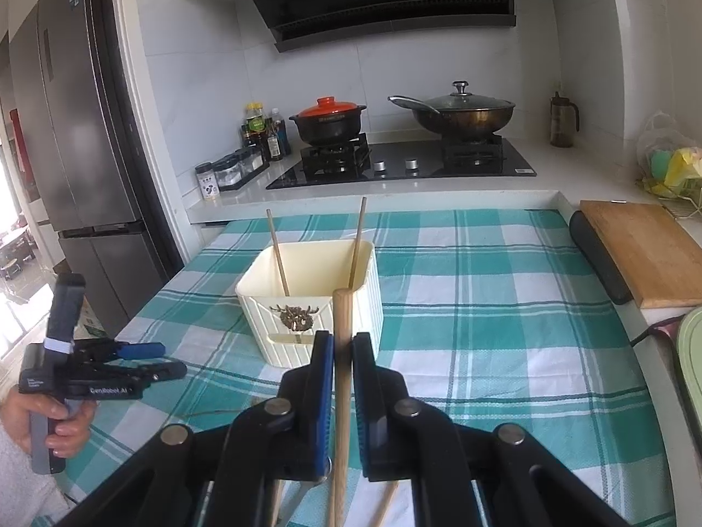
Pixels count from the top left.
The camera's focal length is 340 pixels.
Looking at the red-lidded pot, how wide is it, in inches? No need to be exact. Just the number. Answer: 9
how far is it the fridge at (x=79, y=135) to the stove at (x=401, y=166)
(Unit: inches) No need to be exact. Just the number. Answer: 44
How much is the distance from the cream utensil box at (x=314, y=305) to the wok at (x=461, y=114), in inches? No need to be exact. Just the number. Answer: 27
